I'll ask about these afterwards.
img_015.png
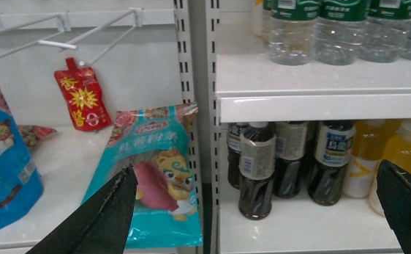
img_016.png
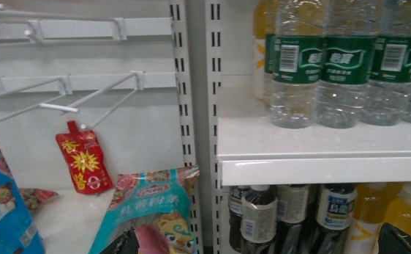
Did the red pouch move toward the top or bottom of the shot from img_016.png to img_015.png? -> top
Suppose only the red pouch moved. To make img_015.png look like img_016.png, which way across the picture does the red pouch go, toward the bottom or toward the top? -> toward the bottom
